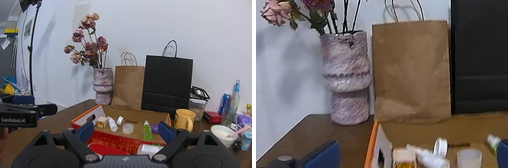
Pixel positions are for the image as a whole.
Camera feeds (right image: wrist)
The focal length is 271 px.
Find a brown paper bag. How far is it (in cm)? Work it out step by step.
Pixel: (411, 70)
Endpoints: (372, 57), (449, 54)
Apparent span = √((449 − 372)² + (57 − 54)²) = 77 px
Real span ≈ 20.6 cm
Depth = focal length × real span / apparent span = 271 × 20.6 / 77 = 72.5 cm
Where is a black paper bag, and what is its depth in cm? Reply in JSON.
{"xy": [501, 55], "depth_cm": 64.5}
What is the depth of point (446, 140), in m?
0.548
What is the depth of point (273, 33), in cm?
75.9
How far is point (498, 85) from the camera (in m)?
0.657
